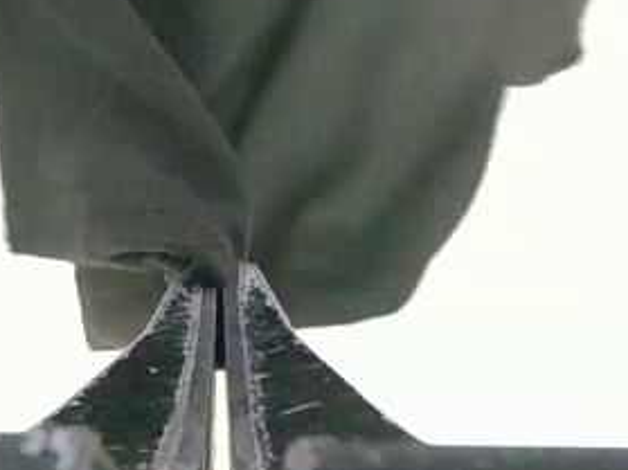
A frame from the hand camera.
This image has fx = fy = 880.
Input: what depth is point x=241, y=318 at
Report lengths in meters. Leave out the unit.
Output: 0.11
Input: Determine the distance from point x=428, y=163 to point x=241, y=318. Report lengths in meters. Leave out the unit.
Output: 0.20
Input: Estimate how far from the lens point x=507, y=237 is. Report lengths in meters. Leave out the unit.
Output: 0.32
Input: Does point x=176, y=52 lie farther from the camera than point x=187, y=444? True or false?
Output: true
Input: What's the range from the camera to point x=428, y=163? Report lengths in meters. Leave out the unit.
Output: 0.30
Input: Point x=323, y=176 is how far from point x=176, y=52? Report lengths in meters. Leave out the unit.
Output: 0.06
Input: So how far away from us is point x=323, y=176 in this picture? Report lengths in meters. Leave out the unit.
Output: 0.29
